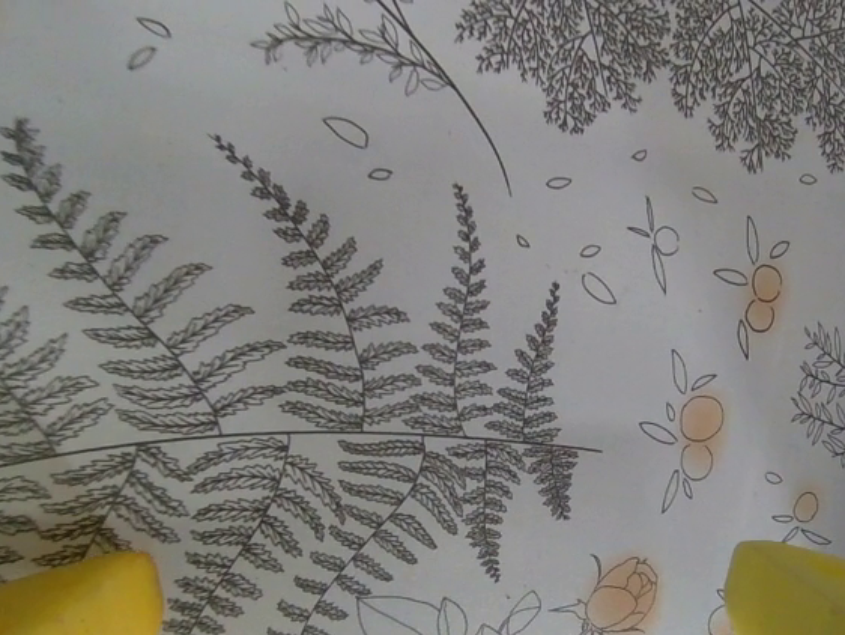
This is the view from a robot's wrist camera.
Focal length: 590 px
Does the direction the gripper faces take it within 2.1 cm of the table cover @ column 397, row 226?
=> no
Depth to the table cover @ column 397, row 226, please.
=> roughly 10.9 cm
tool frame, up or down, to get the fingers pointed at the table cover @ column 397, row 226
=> up
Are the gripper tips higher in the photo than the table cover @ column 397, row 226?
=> no
